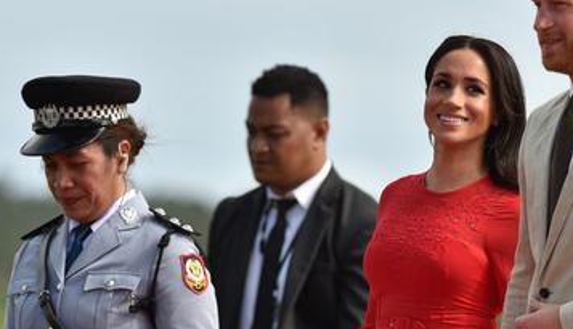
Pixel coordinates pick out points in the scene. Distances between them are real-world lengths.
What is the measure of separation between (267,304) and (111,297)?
12.2ft

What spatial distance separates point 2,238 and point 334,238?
47184 millimetres

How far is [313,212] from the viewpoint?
1386 centimetres

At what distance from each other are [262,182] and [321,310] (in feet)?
2.56

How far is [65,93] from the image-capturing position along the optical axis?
10185 mm

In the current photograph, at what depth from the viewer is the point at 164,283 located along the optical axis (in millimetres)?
9972

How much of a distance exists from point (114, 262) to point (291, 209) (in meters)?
3.96

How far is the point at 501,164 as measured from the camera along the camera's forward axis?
1077 cm

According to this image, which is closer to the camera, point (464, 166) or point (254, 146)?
point (464, 166)

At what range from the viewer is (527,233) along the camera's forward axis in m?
9.45

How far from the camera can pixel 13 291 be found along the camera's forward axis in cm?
1036

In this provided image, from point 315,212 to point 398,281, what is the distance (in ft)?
10.5

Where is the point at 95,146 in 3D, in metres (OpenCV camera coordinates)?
(-0.49, -0.05, 10.03)

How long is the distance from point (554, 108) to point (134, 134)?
1.39 m

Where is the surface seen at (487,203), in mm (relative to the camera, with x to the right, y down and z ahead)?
(546, 105, 10656)

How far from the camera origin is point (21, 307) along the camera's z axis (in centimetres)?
1021

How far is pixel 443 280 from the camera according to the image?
10516 mm

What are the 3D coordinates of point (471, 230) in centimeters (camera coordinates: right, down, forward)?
(50, 18, 1058)

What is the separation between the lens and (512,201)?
35.0ft

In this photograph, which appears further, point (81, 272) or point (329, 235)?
point (329, 235)

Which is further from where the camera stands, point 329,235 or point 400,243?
point 329,235
